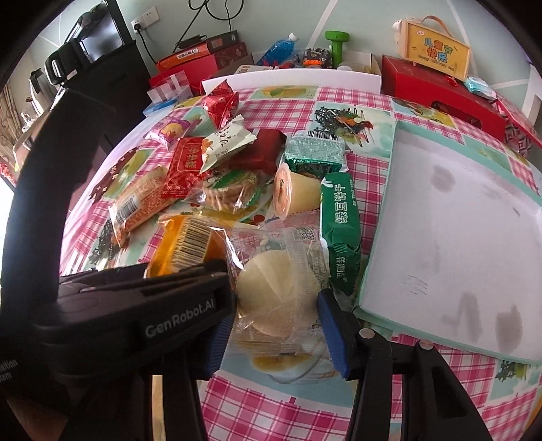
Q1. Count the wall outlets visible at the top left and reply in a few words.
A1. One wall outlet

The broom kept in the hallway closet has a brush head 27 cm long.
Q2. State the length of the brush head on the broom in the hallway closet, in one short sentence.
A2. The broom's brush head is 27 cm long.

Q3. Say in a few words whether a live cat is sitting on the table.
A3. No, there isn't one.

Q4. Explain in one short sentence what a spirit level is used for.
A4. A spirit level is used to check whether a surface is perfectly horizontal or vertical.

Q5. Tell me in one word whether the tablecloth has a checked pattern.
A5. Yes

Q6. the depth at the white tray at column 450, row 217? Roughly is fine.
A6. Roughly 15 cm

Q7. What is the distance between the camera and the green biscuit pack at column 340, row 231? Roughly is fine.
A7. Roughly 12 cm

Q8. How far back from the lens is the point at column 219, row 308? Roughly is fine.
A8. Roughly 9 cm

